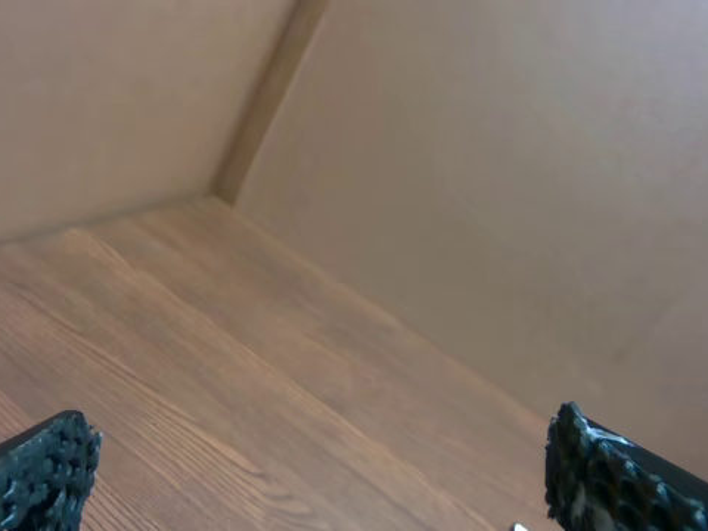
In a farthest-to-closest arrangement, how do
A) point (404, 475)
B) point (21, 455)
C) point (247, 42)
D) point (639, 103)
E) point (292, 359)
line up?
point (247, 42), point (639, 103), point (292, 359), point (404, 475), point (21, 455)

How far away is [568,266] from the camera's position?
89.4 centimetres

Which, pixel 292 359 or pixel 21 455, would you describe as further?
pixel 292 359

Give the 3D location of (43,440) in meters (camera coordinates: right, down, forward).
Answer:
(-0.053, 0.030, 0.077)

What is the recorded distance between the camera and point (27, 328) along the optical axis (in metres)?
0.520

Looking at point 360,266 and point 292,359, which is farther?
point 360,266

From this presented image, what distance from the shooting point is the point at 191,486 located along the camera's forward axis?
46.9 centimetres

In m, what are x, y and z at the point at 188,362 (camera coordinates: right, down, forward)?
(-0.215, 0.125, 0.607)

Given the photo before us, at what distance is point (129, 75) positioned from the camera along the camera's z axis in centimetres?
67.0

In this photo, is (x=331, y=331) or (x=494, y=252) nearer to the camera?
(x=331, y=331)

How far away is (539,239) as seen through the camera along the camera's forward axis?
0.897 metres

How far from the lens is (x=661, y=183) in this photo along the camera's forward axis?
81.9 centimetres

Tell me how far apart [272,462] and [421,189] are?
58.7cm

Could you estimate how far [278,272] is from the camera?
92.1 cm

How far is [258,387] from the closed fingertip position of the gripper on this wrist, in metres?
0.569

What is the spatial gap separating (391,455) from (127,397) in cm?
35.1

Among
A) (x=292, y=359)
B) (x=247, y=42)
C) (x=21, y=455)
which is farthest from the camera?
(x=247, y=42)

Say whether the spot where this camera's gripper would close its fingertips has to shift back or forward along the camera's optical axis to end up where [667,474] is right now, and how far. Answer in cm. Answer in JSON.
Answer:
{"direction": "back", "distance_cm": 2.6}

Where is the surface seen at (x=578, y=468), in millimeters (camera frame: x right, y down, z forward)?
(39, 36, 86)

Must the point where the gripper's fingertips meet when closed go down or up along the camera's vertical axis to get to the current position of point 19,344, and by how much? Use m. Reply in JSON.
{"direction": "down", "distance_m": 0.052}

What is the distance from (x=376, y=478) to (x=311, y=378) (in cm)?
17.0

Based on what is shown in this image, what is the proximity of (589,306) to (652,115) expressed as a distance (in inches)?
13.24

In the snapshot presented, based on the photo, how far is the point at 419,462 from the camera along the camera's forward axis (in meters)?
0.674

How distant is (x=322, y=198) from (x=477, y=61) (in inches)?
15.26

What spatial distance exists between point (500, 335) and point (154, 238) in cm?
67.6

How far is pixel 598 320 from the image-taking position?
0.901 meters

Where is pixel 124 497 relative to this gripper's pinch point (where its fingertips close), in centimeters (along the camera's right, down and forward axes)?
(-20.4, 18.0, 33.0)
